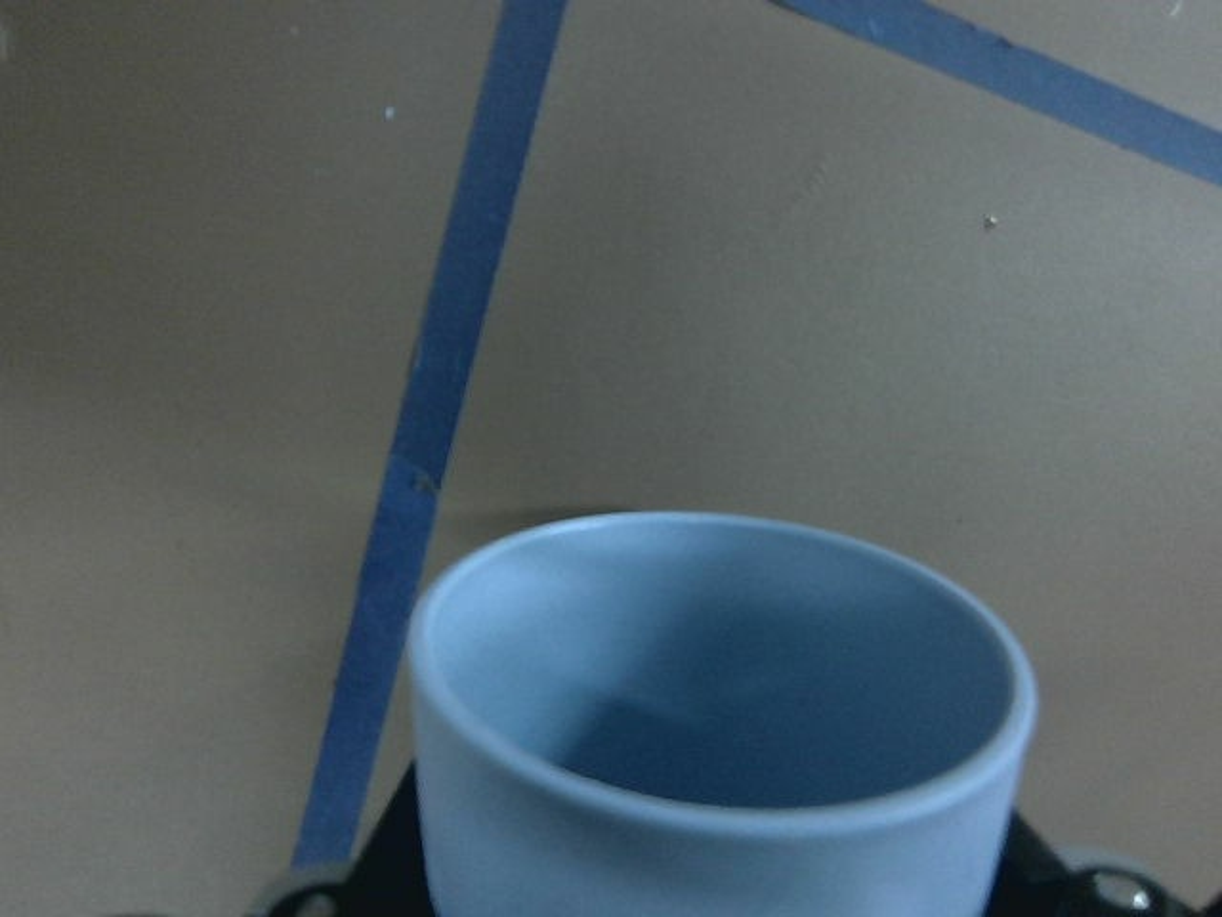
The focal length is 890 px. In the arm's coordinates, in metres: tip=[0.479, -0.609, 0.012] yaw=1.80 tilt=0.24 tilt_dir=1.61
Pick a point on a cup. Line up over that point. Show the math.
Cup: pixel (690, 715)
Where the gripper would land: (674, 770)
Offset right in the picture ≈ 0.003 m
Offset up in the picture ≈ 0.010 m
Picture right, in the arm's axes = (cos(yaw), sin(yaw)) = (cos(1.80), sin(1.80)) = (-0.227, 0.974)
Picture up, in the arm's axes = (-sin(yaw), cos(yaw)) = (-0.974, -0.227)
Move = offset right * picture right + offset up * picture up = 0.003 * (-0.227, 0.974) + 0.010 * (-0.974, -0.227) = (-0.010, 0.001) m
Target = tip + move = (0.479, -0.609) + (-0.010, 0.001) = (0.469, -0.608) m
Distance to move = sqrt((-0.010)^2 + 0.001^2) = 0.010 m
Lined up before the move (within 0.02 m)? 0.010 < 0.02, so yes
